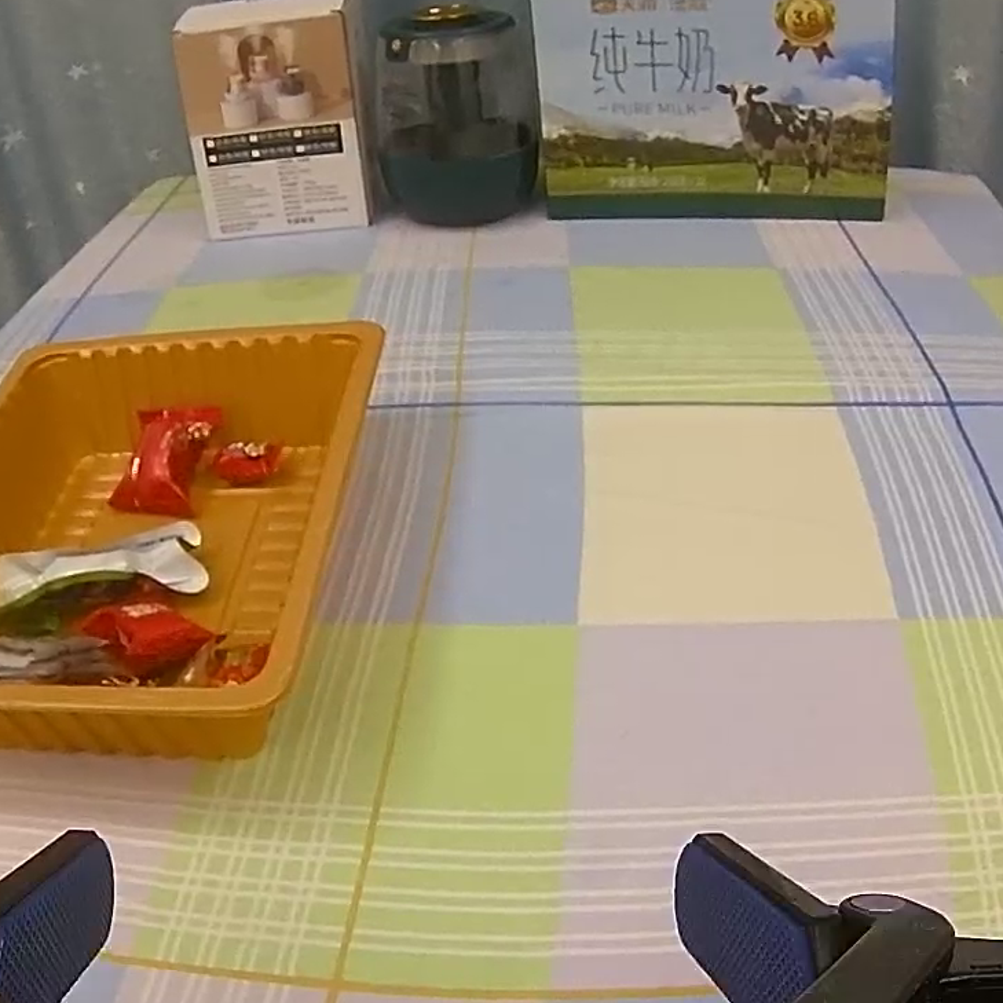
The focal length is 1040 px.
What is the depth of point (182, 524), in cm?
50.1
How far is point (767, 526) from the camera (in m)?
0.480
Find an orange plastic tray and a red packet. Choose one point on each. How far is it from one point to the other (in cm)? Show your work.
Orange plastic tray: pixel (35, 472), depth ≈ 54.9 cm
Red packet: pixel (172, 435), depth ≈ 53.7 cm
Difference across the image ≈ 8.4 cm
Depth difference = 54.9 - 53.7 = 1.2 cm
Straight-line distance = √(difference across the image² + depth difference²) = √(8.4² + 1.2²) = 8.5 cm
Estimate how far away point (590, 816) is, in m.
0.376
